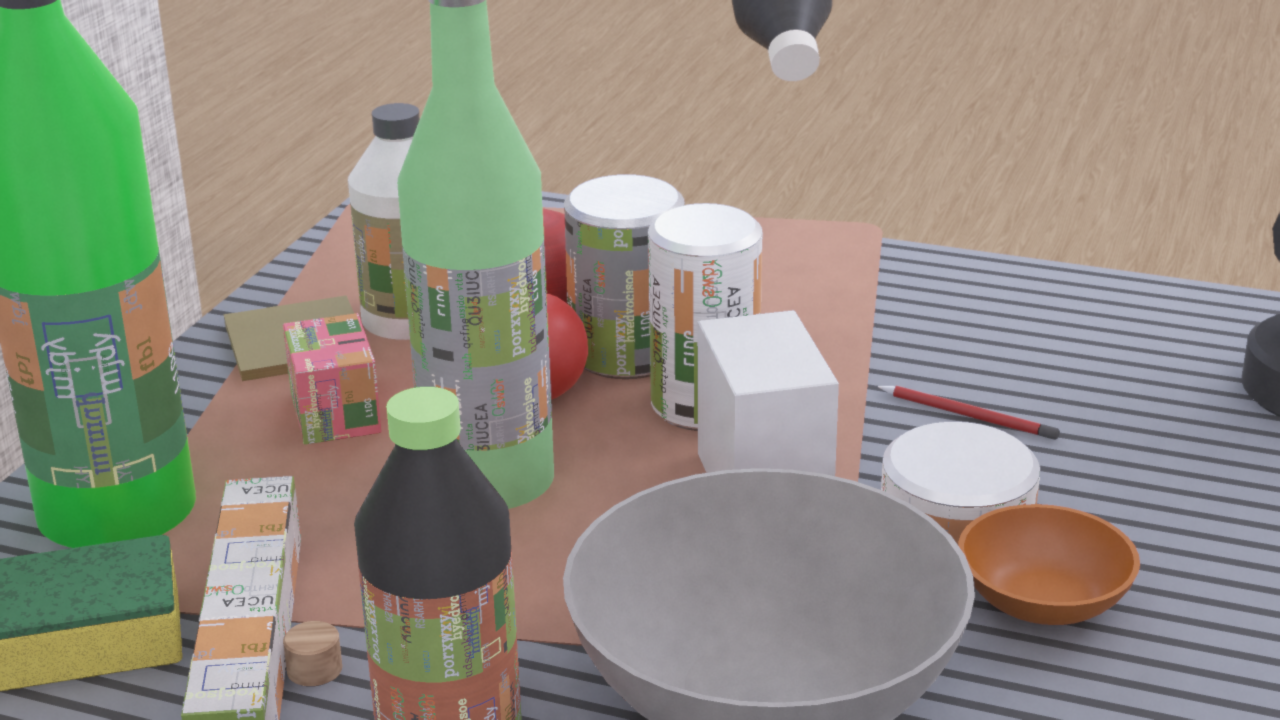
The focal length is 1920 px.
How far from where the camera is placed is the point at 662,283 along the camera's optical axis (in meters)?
1.105

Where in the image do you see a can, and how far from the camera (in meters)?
(614,268), 1.160 meters

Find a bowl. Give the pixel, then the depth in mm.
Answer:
[768,598], 972 mm

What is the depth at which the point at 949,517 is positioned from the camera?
1.018m

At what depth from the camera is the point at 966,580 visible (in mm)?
889

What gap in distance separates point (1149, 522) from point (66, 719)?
576 millimetres

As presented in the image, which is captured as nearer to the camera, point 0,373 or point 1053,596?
point 1053,596

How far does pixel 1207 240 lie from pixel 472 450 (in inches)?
76.95

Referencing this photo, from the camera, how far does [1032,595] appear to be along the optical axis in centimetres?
98.8

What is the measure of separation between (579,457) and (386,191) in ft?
0.726

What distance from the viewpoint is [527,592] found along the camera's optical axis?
100.2 cm

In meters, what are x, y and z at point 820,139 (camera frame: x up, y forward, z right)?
(0.359, 3.126, 0.294)

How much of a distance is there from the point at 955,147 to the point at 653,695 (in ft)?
7.749

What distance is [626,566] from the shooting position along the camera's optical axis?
0.950m

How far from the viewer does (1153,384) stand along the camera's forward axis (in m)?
1.186

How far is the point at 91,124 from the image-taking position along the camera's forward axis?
37.12 inches

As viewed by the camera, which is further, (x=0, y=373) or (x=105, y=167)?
(x=0, y=373)

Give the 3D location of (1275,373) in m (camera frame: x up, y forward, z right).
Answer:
(-0.008, 1.137, 0.377)

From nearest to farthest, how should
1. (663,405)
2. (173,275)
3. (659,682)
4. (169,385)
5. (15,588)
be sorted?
(659,682) < (15,588) < (169,385) < (663,405) < (173,275)
